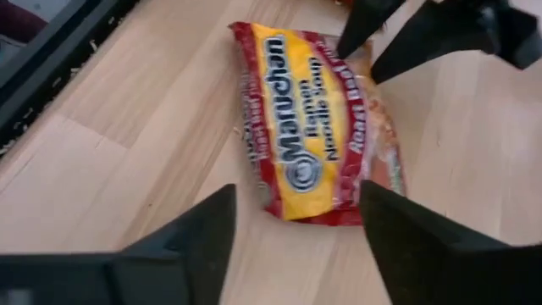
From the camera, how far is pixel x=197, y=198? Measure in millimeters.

163mm from the camera.

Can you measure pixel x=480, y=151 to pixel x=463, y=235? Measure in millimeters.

Roughly 237mm in a straight line.

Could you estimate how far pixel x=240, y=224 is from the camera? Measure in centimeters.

The depth is 16.7cm.

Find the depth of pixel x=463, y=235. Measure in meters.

Approximately 0.064m.

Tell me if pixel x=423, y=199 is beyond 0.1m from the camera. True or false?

True.

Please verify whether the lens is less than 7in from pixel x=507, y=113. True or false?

False.

